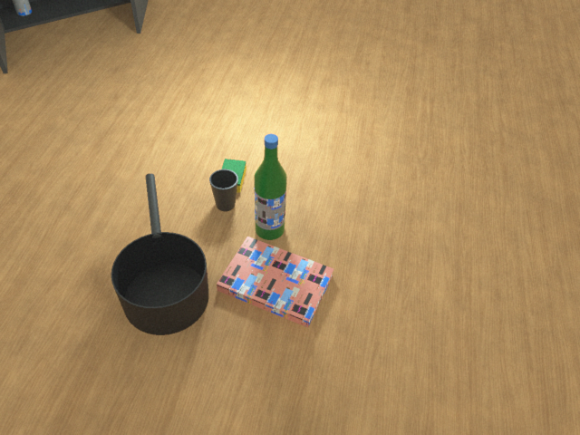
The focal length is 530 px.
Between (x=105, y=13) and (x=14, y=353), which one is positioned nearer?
(x=14, y=353)

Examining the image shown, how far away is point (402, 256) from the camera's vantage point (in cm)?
133.5

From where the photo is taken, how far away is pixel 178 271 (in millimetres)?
1272

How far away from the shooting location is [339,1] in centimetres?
220.2

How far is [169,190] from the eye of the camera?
145.2 centimetres

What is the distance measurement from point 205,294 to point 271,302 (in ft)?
0.486

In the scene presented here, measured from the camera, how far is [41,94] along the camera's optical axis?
1.710 meters

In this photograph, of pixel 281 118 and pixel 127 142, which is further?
pixel 281 118

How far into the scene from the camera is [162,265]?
1281 millimetres

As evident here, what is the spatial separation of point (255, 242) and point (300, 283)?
0.527ft

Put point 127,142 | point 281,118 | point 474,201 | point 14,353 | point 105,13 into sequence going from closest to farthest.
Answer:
point 14,353
point 474,201
point 127,142
point 281,118
point 105,13

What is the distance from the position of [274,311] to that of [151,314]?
269mm

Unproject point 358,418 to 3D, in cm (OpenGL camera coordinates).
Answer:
(13.6, -39.8, -106.0)

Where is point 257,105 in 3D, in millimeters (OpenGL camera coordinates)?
(-103, 359, -1717)

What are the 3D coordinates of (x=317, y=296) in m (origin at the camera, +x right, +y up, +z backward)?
(0.063, -0.180, -1.214)

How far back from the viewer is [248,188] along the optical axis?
4.817ft

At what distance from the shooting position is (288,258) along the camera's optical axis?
1282 millimetres

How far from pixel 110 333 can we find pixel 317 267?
487mm

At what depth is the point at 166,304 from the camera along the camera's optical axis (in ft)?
3.975

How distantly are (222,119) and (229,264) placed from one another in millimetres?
581

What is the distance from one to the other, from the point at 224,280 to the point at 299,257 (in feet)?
0.617

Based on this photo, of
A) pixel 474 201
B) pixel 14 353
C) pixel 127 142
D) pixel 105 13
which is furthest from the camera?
pixel 105 13

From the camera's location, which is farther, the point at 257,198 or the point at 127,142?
the point at 127,142
